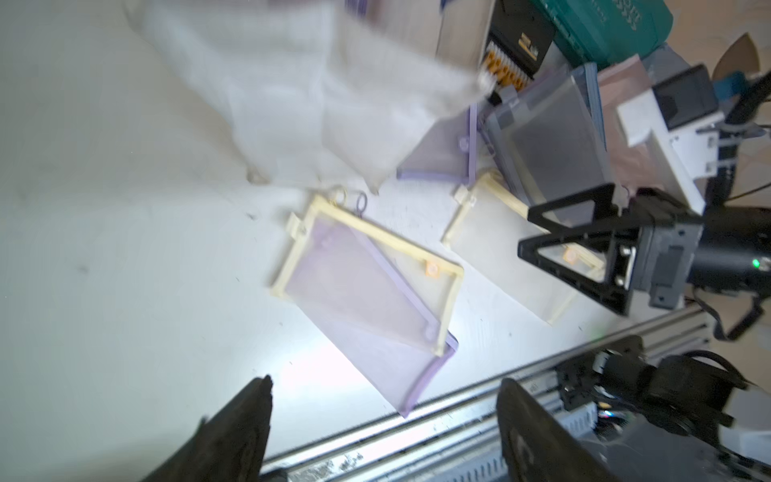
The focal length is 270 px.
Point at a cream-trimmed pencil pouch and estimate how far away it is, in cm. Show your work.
Position in the image: (366, 279)
Endpoints: (290, 252), (456, 296)
Size in pixels = √((456 - 290)² + (296 - 252)²) = 172 px
Real size ≈ 22.9 cm
Distance = focal length × real size / size in pixels = 270 × 22.9 / 172 = 35.9 cm
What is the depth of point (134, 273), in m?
0.28
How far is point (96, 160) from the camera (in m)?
0.28
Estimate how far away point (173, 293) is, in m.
0.29
